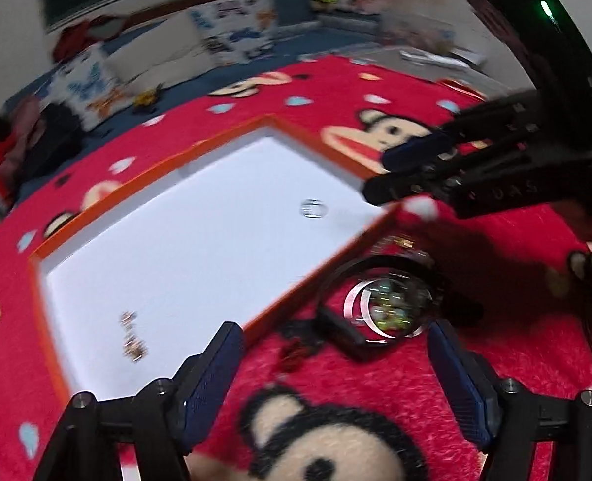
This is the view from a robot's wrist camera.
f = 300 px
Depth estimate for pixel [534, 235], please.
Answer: 0.234 m
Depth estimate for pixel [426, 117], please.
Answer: 0.373 m
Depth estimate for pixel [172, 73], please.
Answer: 1.398 m
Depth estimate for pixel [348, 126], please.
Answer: 0.359 m
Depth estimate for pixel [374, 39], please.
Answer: 1.682 m
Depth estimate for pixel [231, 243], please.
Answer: 0.246 m
